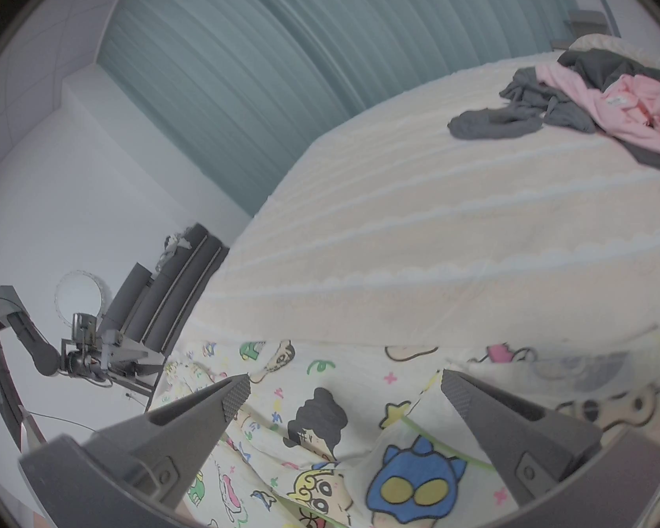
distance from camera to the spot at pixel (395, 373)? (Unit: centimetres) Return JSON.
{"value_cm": 11.7}
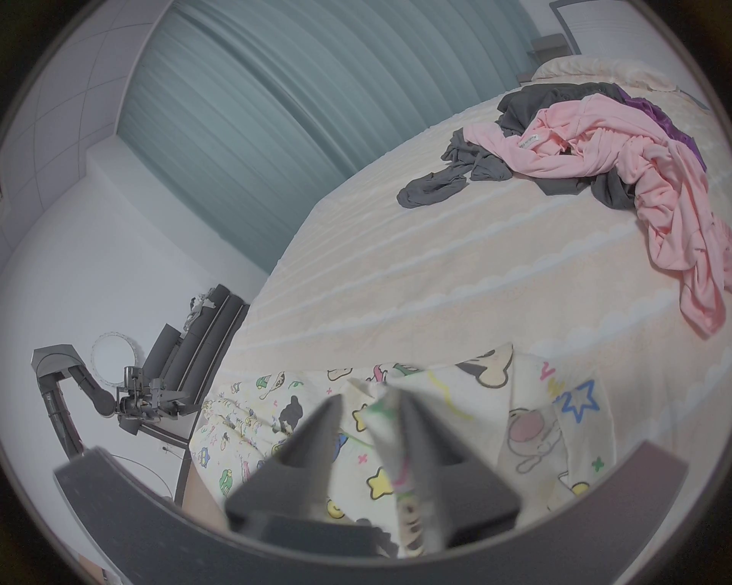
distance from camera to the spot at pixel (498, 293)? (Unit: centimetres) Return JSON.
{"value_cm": 15.5}
